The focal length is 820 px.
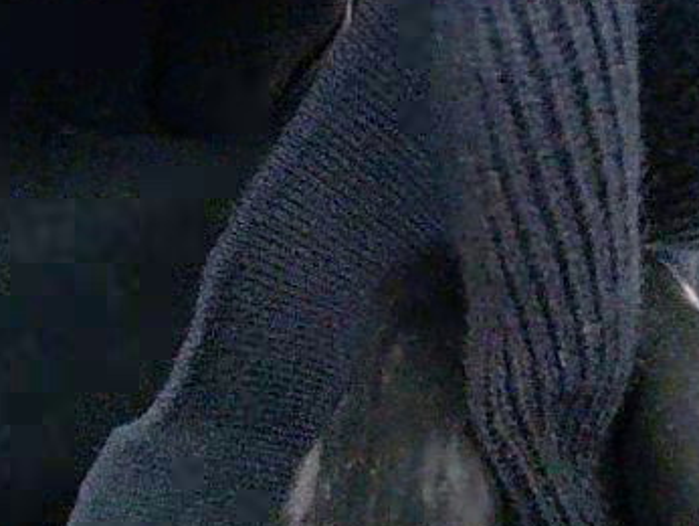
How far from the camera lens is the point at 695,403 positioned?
6.0 cm

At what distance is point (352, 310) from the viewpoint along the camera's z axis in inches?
4.11

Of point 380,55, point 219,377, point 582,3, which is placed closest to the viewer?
point 582,3

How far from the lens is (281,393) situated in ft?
0.364

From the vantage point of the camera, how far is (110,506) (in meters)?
0.115

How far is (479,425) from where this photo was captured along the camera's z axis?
62mm

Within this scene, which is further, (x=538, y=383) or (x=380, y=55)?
(x=380, y=55)

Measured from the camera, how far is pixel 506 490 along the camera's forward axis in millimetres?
62

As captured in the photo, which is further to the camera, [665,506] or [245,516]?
[245,516]

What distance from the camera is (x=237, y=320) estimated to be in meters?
0.109

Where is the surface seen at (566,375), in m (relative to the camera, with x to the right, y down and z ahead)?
(0.016, 0.008, 0.062)

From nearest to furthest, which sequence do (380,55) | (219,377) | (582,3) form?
(582,3) → (380,55) → (219,377)

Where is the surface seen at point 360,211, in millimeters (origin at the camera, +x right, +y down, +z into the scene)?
(1, -6, 99)

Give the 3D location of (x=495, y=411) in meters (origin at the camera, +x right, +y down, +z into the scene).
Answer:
(0.011, 0.011, 0.062)

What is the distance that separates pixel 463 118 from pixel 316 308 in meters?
0.049

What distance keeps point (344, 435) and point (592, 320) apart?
2.1 centimetres

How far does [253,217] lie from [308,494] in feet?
0.161

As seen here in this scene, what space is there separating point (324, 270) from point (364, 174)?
0.047ft

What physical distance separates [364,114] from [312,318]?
28 mm

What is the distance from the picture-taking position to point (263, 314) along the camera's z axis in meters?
0.108

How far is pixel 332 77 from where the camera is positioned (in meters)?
0.096
